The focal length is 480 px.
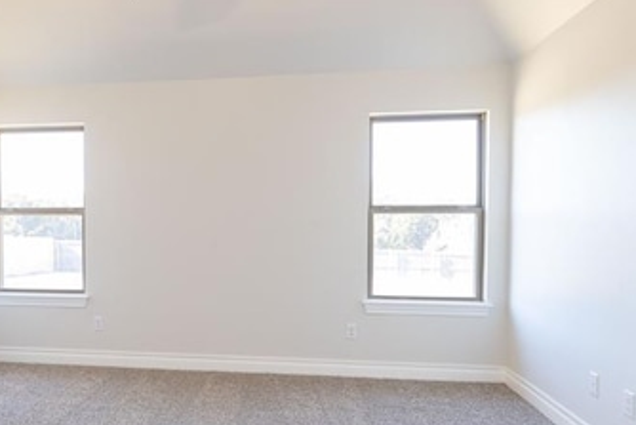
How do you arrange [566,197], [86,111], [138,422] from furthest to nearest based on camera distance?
1. [86,111]
2. [566,197]
3. [138,422]

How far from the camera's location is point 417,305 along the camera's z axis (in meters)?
3.96

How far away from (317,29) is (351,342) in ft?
7.87

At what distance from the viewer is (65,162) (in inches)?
154

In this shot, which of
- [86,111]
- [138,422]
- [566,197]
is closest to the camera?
[138,422]

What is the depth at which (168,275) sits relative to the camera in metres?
3.86

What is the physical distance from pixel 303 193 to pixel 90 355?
2.28 meters

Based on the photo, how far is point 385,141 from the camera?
4103mm

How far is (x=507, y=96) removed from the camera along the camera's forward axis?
13.2 feet

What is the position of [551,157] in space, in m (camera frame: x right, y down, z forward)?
(1.40, -0.33, 3.44)

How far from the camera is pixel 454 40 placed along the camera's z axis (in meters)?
3.86

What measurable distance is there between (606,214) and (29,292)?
13.6 ft

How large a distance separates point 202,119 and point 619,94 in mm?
2653

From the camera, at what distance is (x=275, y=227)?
3.92 meters

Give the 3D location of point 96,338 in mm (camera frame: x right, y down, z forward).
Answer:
(-1912, 1087, 3792)

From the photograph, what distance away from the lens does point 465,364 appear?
3.97m

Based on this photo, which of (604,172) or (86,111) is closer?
(604,172)

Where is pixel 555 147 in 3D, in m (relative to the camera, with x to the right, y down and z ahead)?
(1.40, -0.38, 3.40)

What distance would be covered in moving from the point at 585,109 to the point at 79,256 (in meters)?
3.74

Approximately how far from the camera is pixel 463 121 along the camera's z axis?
13.6 ft

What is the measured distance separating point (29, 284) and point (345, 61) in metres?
3.28

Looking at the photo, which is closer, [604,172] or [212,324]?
[604,172]

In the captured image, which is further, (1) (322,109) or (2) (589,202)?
(1) (322,109)
